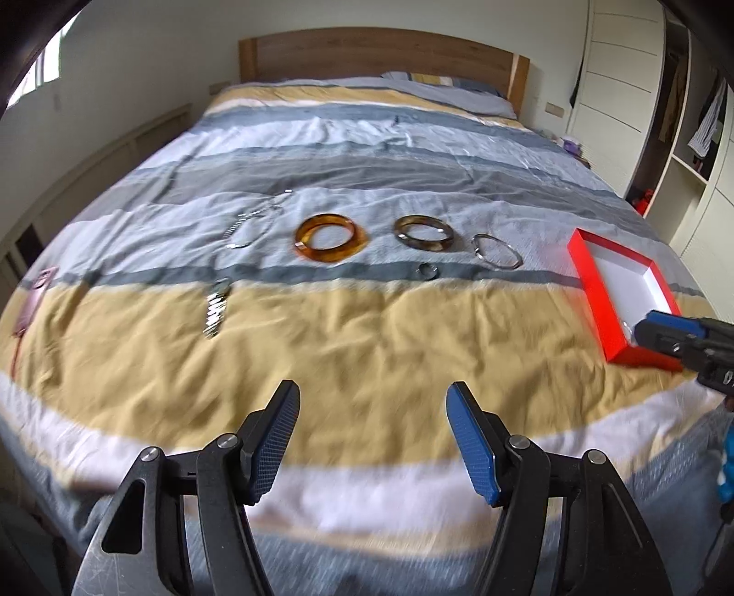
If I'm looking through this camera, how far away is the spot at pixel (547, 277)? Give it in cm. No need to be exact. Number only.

30

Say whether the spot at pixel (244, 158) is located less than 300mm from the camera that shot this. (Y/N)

N.

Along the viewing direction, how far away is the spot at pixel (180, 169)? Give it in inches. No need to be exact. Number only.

19

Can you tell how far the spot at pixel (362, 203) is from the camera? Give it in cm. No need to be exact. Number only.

37

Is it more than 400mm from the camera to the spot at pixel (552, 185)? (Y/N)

Y.

